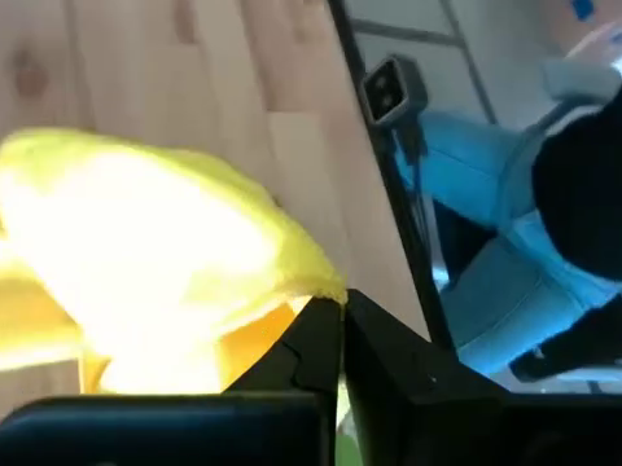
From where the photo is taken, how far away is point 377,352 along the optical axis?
0.071 m

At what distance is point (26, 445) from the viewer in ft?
0.115

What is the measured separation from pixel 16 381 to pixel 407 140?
0.312 metres

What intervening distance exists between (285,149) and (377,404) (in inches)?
10.79

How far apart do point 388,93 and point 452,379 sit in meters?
0.321

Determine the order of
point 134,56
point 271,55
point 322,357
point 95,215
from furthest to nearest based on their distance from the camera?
1. point 271,55
2. point 134,56
3. point 95,215
4. point 322,357

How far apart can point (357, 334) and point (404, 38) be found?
2050 mm

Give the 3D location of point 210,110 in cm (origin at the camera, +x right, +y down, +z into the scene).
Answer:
(-7.4, -9.0, 30.7)

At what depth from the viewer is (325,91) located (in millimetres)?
366

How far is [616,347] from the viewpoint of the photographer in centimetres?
83.5

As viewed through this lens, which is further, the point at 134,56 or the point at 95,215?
the point at 134,56

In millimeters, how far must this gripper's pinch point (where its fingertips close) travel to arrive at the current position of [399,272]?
238

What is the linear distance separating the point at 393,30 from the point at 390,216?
177.4 cm

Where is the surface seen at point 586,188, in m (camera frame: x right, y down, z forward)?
(0.449, -0.073, 0.684)

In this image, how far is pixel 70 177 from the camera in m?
0.135

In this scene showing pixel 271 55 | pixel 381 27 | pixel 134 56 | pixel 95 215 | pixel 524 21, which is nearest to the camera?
pixel 95 215

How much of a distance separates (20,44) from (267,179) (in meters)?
0.177

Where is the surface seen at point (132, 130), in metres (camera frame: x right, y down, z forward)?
(-0.117, -0.068, 0.275)

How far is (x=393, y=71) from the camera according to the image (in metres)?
0.342

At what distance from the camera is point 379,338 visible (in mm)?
76

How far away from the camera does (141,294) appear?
134 millimetres

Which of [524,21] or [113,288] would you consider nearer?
[113,288]

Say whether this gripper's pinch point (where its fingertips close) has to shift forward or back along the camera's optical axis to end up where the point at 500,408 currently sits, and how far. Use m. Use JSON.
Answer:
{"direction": "back", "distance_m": 0.073}

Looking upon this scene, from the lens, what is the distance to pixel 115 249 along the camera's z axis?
0.135 m

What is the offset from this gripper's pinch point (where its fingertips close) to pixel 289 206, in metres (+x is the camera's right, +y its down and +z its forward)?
(-0.025, -0.040, 0.202)

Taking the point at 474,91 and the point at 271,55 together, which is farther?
the point at 474,91

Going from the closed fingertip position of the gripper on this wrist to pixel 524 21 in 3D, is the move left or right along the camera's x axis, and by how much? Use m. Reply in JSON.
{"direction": "right", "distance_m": 1.254}
